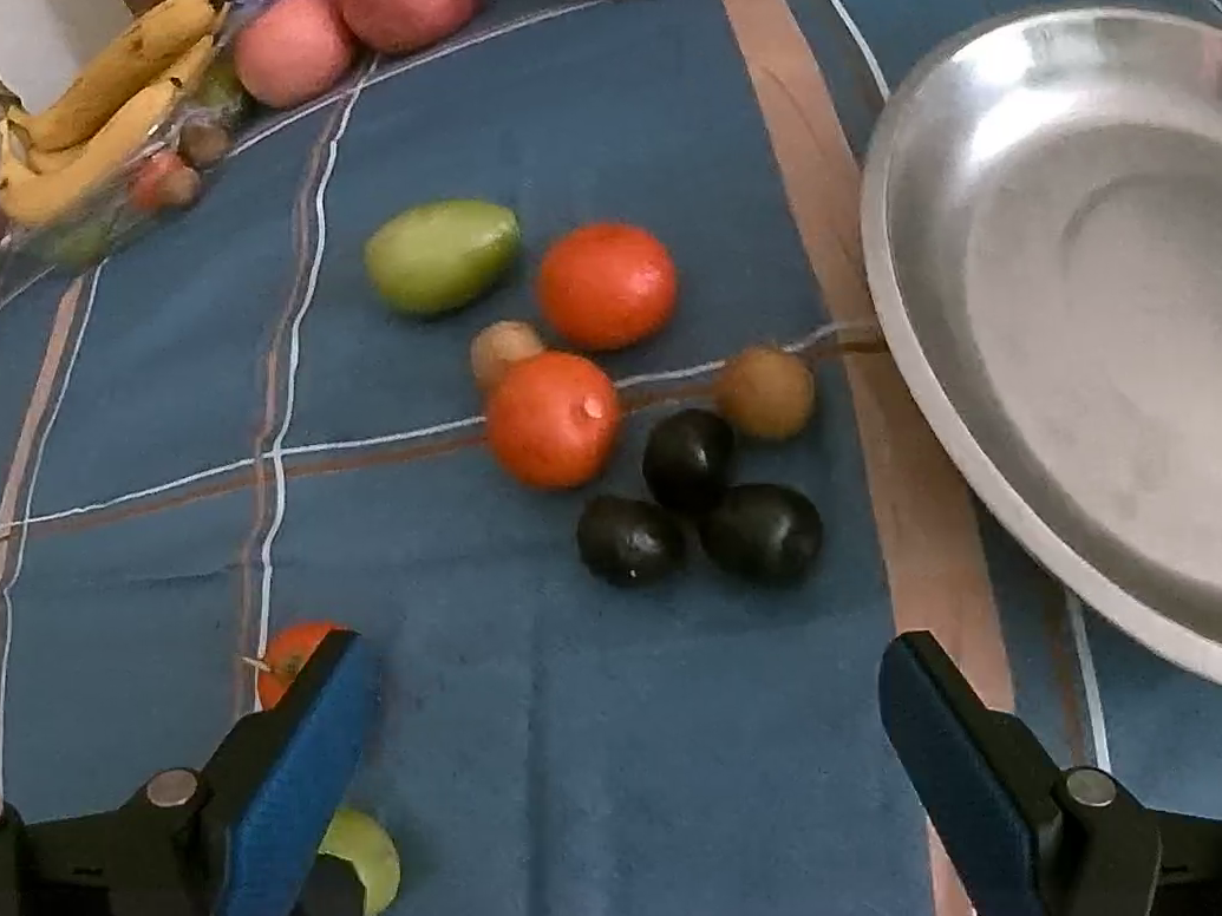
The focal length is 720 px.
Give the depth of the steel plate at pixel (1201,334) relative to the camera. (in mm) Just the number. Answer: 162
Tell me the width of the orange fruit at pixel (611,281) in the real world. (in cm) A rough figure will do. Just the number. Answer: 4
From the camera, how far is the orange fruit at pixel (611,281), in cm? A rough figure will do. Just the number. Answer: 20
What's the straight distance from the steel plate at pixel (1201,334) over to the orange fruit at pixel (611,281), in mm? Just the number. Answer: 178
